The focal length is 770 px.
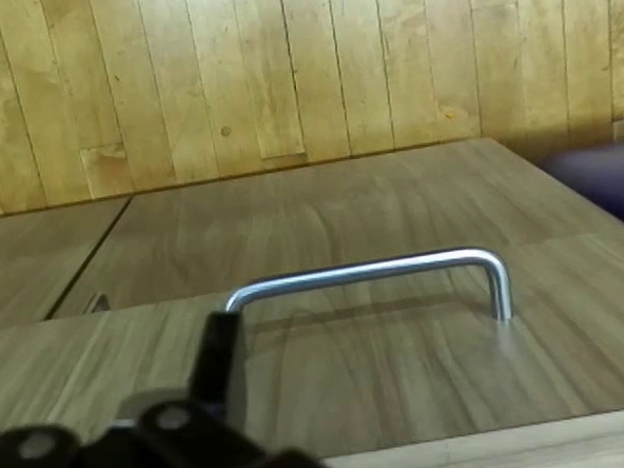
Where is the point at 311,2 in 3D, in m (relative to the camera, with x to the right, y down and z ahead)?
(-0.001, -0.273, 0.923)

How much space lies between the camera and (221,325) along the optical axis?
150 mm

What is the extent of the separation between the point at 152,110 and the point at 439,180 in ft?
1.250

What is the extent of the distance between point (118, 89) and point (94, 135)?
6.5 cm

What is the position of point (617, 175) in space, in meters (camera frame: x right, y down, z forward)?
(0.261, -0.050, 0.667)

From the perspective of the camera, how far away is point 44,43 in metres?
0.914

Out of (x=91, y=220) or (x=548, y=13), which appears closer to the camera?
(x=91, y=220)

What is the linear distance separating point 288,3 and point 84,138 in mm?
295

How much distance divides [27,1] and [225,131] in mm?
269

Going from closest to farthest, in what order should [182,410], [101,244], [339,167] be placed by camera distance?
[182,410], [101,244], [339,167]

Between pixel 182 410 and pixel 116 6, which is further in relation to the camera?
pixel 116 6

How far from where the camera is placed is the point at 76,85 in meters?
0.928

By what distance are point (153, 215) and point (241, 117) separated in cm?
22.0

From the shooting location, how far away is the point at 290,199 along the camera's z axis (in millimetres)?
764

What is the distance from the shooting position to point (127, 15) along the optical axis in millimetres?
911

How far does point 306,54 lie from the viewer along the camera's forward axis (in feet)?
3.077

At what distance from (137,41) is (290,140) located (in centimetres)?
21.6

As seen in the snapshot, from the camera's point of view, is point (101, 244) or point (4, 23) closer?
point (101, 244)

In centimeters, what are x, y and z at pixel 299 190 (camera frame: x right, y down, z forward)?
(-1.3, -4.5, 79.4)

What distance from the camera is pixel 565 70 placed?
96.8cm

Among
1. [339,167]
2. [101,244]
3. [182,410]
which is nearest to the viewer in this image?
[182,410]

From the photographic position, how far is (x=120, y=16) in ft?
2.989

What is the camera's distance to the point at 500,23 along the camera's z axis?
0.946 m
